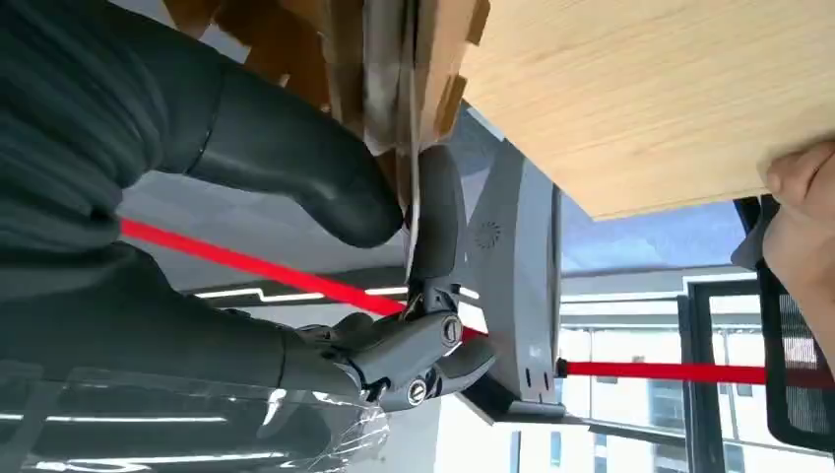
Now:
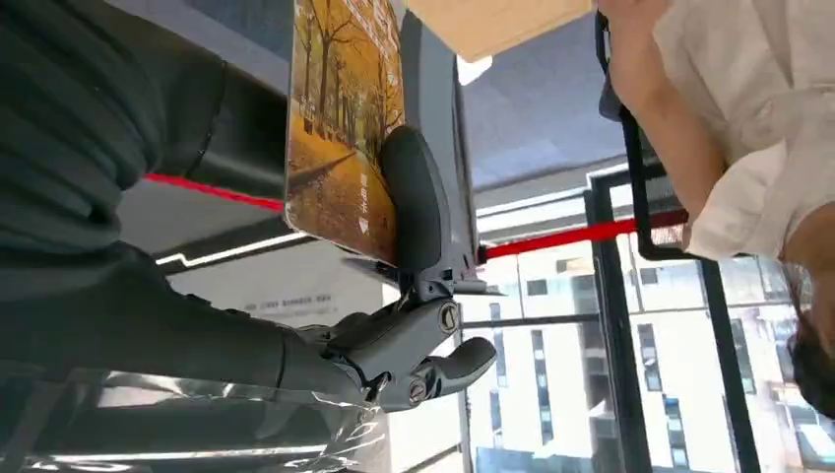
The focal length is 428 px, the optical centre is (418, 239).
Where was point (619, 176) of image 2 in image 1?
[724, 287]
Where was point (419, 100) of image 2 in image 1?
[518, 201]
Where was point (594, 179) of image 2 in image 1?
[692, 285]
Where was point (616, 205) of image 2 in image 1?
[717, 313]
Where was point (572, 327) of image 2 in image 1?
[650, 447]
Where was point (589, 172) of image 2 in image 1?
[686, 277]
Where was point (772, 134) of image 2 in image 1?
out of view
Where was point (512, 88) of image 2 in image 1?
hidden
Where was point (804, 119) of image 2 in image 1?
out of view
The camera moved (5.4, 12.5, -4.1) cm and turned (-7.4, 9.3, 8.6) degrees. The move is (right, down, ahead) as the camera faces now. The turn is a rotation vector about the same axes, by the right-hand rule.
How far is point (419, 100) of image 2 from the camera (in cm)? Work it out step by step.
Same point in image 1: (518, 201)
Lens distortion: small
Without the rotation = (518, 201) rotated by (7.4, -9.3, -8.6) degrees = (437, 137)
Shift in y = 137 - 100 = 37 px
Pixels from centre = 137 - 239 = -102 px
Depth = (focal length * move down - pixels from centre * move ahead) / shift = (428 * 12.5 - (-102) * (-4.1)) / 37 = (5350 - 418.2) / 37 = 4931.8 / 37 = 133.3 cm
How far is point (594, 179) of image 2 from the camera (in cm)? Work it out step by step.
Same point in image 1: (692, 285)
Lens distortion: small
Without the rotation = (692, 285) rotated by (7.4, -9.3, -8.6) degrees = (602, 195)
Shift in y = 195 - 179 = 16 px
Pixels from centre = 195 - 239 = -44 px
Depth = (focal length * move down - pixels from centre * move ahead) / shift = (428 * 12.5 - (-44) * (-4.1)) / 16 = (5350 - 180.4) / 16 = 5169.6 / 16 = 323.1 cm
